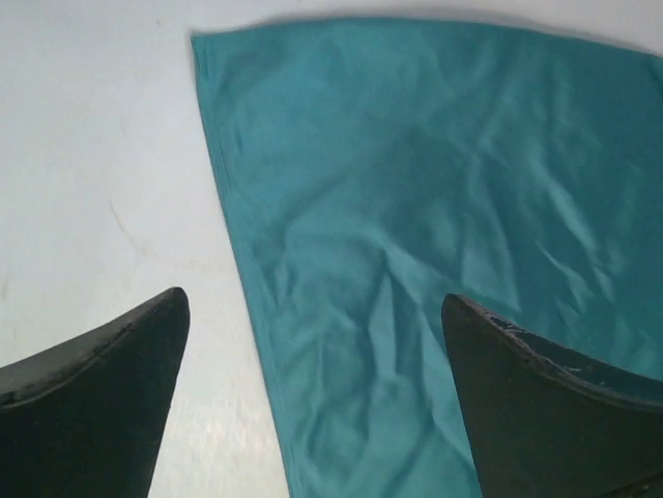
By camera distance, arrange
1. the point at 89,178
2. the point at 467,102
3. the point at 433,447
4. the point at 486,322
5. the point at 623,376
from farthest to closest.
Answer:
the point at 433,447 > the point at 467,102 > the point at 89,178 > the point at 486,322 > the point at 623,376

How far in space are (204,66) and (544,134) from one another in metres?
0.25

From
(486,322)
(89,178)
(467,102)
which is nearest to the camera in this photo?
(486,322)

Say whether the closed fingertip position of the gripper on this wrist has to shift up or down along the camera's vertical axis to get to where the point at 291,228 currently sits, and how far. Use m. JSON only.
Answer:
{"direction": "up", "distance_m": 0.032}

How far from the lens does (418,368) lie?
339 mm

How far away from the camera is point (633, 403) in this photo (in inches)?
2.46

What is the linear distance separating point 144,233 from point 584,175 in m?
0.33

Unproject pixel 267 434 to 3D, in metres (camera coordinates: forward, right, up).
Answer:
(0.310, -0.045, -0.130)

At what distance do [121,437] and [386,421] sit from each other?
10.58 inches

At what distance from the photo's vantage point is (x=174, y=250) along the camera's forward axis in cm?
27.4

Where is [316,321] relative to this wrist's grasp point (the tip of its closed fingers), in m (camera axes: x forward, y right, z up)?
(0.160, -0.004, -0.032)

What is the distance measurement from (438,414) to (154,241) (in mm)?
249

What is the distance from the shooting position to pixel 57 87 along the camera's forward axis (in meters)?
0.24

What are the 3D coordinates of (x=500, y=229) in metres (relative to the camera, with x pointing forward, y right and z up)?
(0.343, 0.129, 0.015)

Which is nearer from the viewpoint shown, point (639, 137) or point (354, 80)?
point (354, 80)

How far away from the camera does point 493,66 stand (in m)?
0.32

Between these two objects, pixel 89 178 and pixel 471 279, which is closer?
pixel 89 178

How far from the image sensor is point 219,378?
29.4 centimetres

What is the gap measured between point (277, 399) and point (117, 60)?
0.24 m

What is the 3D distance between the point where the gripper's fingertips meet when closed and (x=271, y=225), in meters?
0.15

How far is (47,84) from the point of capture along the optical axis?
242 mm

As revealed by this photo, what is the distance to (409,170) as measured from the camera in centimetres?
31.5

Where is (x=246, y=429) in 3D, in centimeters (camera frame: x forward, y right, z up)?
(30.5, -5.9, -12.5)

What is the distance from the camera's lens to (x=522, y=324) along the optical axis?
360 mm

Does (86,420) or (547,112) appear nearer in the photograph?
(86,420)

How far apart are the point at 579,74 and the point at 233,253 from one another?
293 millimetres

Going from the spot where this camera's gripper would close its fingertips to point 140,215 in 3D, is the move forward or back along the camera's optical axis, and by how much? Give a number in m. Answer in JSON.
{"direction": "forward", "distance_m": 0.116}
